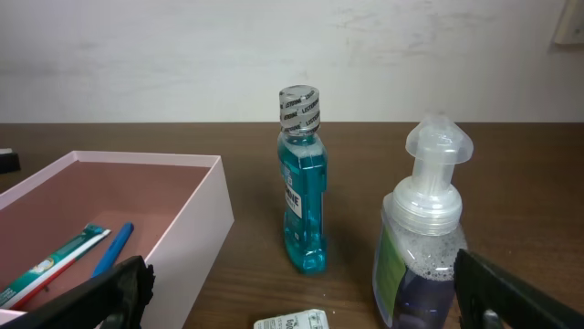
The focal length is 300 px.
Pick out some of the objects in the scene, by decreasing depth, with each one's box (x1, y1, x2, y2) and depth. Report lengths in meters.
- pink box: [0, 151, 234, 329]; 0.369 m
- blue pen: [92, 222, 133, 278]; 0.312 m
- green toothpaste tube: [0, 224, 110, 310]; 0.281 m
- blue mouthwash bottle: [277, 85, 328, 274]; 0.227 m
- clear soap pump bottle: [373, 115, 474, 329]; 0.180 m

